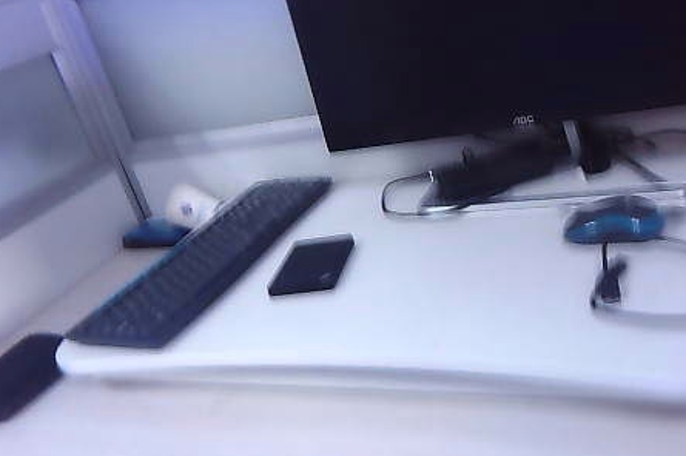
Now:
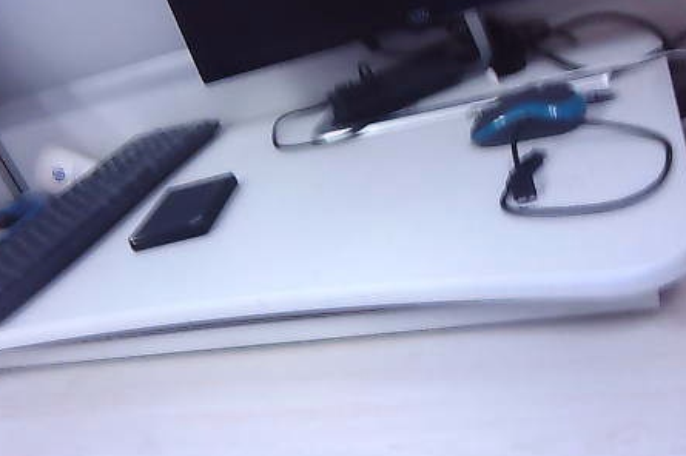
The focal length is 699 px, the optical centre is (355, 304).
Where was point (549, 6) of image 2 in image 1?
[635, 119]
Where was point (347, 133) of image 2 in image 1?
[450, 210]
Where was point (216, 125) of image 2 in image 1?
[329, 182]
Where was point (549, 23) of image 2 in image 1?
[634, 132]
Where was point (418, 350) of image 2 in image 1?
[510, 414]
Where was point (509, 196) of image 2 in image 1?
[597, 295]
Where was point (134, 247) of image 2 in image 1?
[271, 293]
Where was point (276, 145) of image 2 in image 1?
[385, 211]
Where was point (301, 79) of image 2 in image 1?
[411, 154]
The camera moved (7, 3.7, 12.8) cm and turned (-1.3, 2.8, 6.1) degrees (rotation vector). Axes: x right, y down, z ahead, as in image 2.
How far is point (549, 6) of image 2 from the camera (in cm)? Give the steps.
In image 1: (635, 119)
Lens distortion: small
With the camera's turn undone = (635, 119) rotated by (1.3, -2.8, -6.1) degrees = (576, 79)
Shift in y = 79 − 6 = 73 px
Pixels from centre = 79 − 304 = -225 px
Depth = (focal length × move down − pixels from centre × move ahead) / shift = (699 × 3.7 − (-225) × 12.8) / 73 = (2586.3 − (-2880)) / 73 = 5466.3 / 73 = 74.9 cm
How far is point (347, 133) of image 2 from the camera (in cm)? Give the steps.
In image 1: (450, 210)
Lens distortion: small
With the camera's turn undone = (450, 210) rotated by (1.3, -2.8, -6.1) degrees = (404, 187)
Shift in x = 404 − 347 = 57 px
Pixels from centre = 404 − 355 = 49 px
Depth = (focal length × move right − pixels from centre × move ahead) / shift = (699 × 7 − 49 × 12.8) / 57 = (4893 − 627.2) / 57 = 4265.8 / 57 = 74.8 cm
